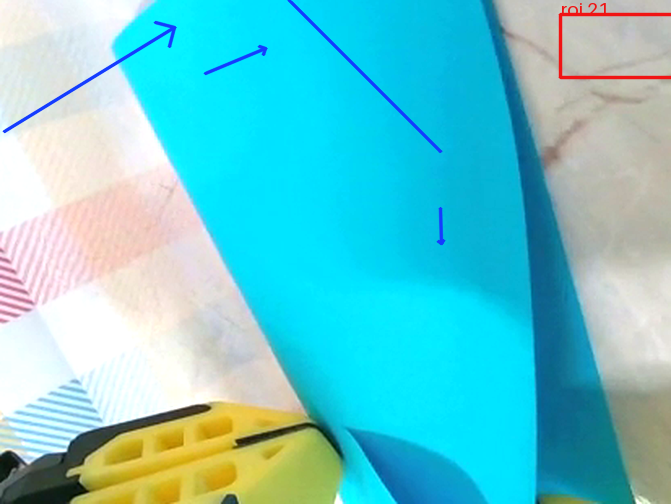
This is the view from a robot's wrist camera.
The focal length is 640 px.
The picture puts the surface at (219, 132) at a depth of 13 centimeters.
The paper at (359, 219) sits 10 centimeters from the camera.
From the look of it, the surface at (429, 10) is 8 centimeters from the camera.
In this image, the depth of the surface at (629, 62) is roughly 6 centimeters.
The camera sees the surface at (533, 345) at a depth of 9 centimeters.
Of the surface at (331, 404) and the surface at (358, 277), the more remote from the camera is the surface at (331, 404).
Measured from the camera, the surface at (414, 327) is 11 centimeters away.
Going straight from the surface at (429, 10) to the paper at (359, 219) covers 4 centimeters.
